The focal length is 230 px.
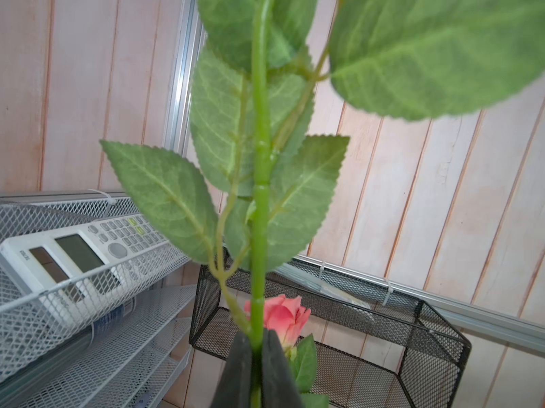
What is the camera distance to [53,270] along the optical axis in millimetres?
156

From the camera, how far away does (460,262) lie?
405 millimetres

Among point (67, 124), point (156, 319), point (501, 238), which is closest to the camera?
point (67, 124)

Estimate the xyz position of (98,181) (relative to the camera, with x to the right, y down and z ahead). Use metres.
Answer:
(-0.244, -0.029, 0.302)

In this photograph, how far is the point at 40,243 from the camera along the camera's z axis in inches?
6.35

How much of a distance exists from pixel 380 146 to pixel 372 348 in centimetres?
34.5

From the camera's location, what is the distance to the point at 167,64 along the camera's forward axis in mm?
384

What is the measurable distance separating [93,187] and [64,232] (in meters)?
0.141

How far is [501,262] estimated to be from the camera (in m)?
0.397

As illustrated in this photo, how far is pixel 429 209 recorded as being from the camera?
1.329 ft

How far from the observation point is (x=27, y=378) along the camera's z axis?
0.573 feet

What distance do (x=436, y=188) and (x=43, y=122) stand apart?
545 mm

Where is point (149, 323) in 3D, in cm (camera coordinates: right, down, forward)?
(-16.3, 14.7, 28.6)

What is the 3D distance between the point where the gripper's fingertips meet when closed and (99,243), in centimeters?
18.9

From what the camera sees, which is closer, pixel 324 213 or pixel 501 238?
pixel 324 213

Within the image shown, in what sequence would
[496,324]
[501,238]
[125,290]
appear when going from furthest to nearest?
[501,238], [496,324], [125,290]

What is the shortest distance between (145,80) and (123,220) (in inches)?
8.73

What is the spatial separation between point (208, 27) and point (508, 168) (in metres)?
0.500

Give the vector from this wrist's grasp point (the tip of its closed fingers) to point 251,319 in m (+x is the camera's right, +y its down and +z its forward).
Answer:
(0.000, -0.014, -0.013)

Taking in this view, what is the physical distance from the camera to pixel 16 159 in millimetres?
209

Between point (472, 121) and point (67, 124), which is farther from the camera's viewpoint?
point (472, 121)

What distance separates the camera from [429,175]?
0.401 metres

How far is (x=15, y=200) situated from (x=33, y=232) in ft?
0.122

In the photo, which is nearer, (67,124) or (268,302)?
(268,302)

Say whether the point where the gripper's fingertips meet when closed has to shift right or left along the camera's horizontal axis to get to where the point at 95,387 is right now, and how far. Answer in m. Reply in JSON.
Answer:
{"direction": "left", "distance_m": 0.152}

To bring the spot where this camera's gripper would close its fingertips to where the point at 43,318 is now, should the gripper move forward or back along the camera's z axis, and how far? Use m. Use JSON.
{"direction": "forward", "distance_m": 0.040}

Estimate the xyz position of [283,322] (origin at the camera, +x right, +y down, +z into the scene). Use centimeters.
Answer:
(1.0, 10.9, 22.3)
